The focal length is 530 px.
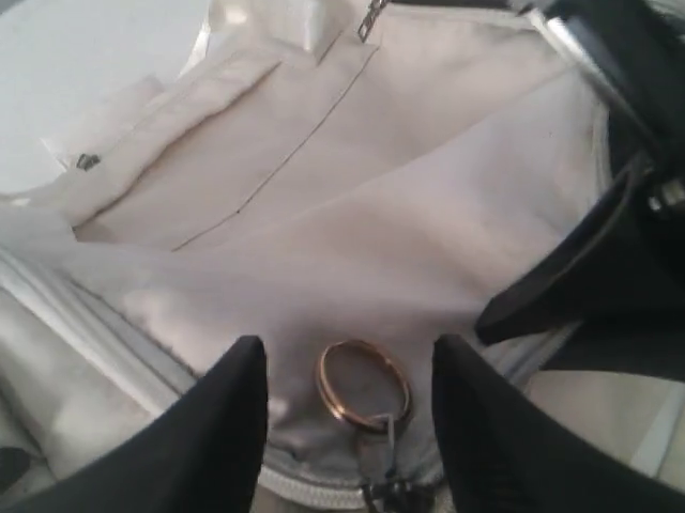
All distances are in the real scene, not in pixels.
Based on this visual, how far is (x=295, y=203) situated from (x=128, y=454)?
0.885 feet

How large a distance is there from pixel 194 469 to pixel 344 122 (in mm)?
325

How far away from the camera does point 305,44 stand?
1.331ft

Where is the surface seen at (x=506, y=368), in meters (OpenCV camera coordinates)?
(0.058, 0.048, 0.185)

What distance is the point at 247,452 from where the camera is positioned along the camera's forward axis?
99 mm

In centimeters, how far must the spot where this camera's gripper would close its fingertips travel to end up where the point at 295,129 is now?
27.7

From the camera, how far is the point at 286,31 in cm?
41.7

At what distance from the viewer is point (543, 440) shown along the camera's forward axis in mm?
75

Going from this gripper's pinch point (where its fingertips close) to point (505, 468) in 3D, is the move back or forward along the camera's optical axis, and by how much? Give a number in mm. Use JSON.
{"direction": "back", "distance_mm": 49}

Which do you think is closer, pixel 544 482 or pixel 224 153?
pixel 544 482

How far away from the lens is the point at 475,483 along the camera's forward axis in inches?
3.36

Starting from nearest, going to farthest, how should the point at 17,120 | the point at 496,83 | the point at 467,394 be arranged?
the point at 467,394
the point at 496,83
the point at 17,120

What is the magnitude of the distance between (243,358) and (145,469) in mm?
34

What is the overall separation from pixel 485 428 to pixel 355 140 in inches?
11.76

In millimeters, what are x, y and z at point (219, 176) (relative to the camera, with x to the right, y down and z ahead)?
(-82, -38, 358)

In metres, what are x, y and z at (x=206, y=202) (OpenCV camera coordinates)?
(-0.088, -0.020, 0.345)

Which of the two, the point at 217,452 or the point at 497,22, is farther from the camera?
the point at 497,22

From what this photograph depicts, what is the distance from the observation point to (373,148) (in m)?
0.358

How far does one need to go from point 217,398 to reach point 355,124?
305mm

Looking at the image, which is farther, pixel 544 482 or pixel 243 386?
pixel 243 386

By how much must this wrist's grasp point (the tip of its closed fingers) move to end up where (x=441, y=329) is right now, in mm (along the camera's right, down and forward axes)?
(40, 9, 101)

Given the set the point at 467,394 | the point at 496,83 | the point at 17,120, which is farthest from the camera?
the point at 17,120

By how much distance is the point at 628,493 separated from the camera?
0.203 feet

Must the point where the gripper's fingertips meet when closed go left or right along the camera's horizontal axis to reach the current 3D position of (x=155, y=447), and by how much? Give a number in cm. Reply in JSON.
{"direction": "left", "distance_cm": 2.7}

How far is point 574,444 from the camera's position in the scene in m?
0.075

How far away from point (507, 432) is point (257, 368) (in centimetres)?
4.9

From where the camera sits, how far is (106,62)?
0.523 m
